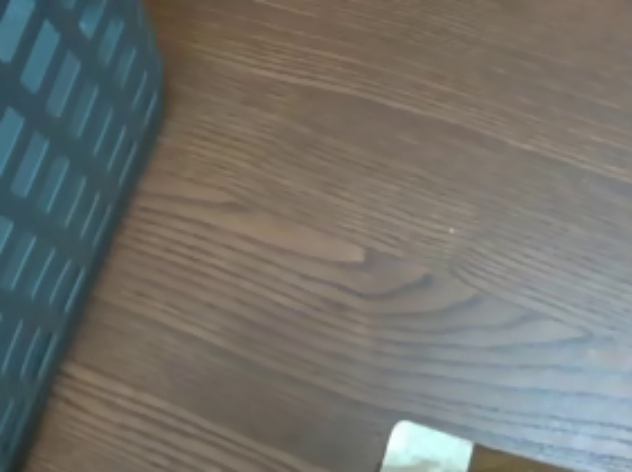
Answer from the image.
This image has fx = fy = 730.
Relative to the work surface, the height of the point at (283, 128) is 0 millimeters.
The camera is 406 millimeters above the work surface.
